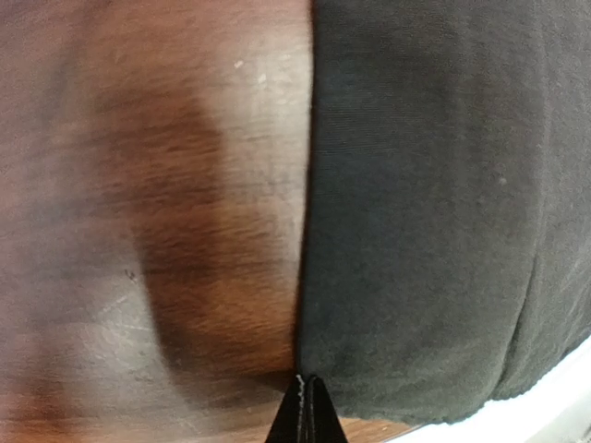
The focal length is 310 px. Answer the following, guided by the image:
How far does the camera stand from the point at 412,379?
105 millimetres

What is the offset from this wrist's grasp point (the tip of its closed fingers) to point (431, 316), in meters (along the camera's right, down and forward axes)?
(0.042, -0.025, 0.002)

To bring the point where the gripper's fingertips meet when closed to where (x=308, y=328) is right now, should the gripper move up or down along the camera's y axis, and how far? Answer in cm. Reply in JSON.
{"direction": "up", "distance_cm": 2.5}

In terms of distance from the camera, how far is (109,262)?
0.068 m

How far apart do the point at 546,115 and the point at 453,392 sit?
0.401 ft

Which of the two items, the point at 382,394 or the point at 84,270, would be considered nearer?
the point at 84,270

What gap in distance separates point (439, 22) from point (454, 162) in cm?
4.2

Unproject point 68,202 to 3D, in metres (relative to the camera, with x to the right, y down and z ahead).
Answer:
(-0.058, -0.007, 0.062)

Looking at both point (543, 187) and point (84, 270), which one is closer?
point (84, 270)

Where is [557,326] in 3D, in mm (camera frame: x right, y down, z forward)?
(146, 55, 132)

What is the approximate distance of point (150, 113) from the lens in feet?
0.203

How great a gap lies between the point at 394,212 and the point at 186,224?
0.179ft

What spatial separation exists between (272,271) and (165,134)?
0.044 m

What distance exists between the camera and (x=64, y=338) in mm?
70

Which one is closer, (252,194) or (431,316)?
(252,194)

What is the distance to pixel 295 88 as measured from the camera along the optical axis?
0.069 m

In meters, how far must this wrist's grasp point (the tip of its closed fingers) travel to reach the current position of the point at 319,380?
0.010

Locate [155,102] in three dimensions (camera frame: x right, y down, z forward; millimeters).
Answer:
(-34, -29, 61)

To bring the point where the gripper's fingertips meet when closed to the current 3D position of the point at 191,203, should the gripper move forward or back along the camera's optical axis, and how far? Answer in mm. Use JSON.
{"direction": "back", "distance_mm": 23}

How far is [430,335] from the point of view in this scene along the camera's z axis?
98mm

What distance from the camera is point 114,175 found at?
0.063 m

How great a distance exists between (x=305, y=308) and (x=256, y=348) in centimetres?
1.9

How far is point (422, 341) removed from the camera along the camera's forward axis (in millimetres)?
98

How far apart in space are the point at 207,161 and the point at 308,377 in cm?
7.2

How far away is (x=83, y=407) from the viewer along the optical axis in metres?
0.078
